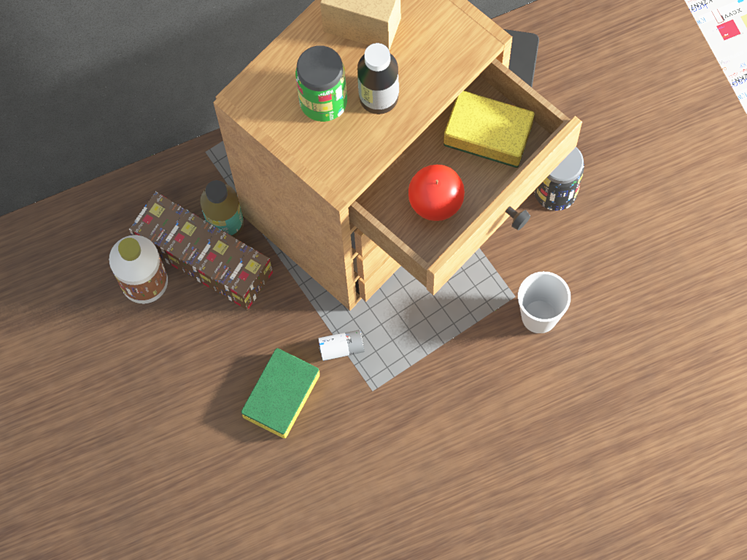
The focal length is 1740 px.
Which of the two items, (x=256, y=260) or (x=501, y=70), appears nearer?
(x=501, y=70)

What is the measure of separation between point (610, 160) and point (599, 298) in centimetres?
21.7

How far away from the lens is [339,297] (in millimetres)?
2505

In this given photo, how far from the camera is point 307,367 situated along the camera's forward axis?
2467 mm

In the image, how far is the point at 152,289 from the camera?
8.168 feet

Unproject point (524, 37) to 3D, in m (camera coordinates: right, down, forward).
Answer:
(0.229, -0.368, 2.645)

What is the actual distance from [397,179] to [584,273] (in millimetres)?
417

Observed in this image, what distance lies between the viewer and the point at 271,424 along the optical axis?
2443mm

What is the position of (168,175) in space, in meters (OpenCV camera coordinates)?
(-0.306, -0.156, 2.595)

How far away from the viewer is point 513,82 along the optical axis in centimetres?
222.1

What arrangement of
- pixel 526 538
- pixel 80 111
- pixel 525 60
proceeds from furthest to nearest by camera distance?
pixel 80 111 → pixel 525 60 → pixel 526 538

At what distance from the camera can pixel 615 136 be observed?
2.601m

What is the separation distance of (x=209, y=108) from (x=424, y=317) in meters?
0.982

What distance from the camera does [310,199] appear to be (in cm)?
219.1

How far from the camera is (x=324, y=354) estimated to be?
247.5 cm

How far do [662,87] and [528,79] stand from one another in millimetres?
203

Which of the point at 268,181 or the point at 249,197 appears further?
the point at 249,197

